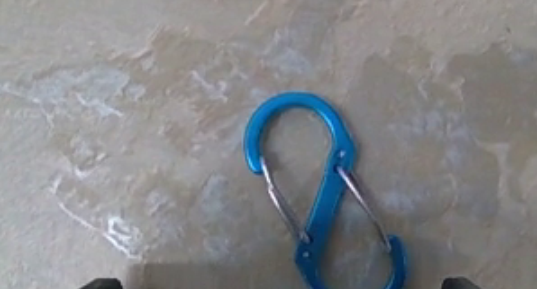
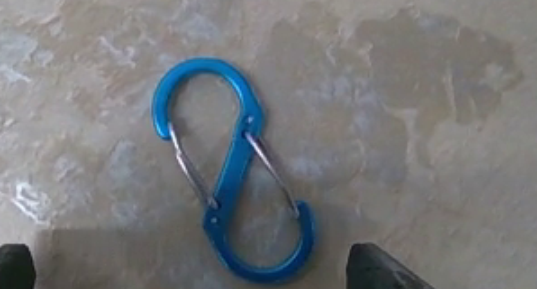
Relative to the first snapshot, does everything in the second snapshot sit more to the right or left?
left
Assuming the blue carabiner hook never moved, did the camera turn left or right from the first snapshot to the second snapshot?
right
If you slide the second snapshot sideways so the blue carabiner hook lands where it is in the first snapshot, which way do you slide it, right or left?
right
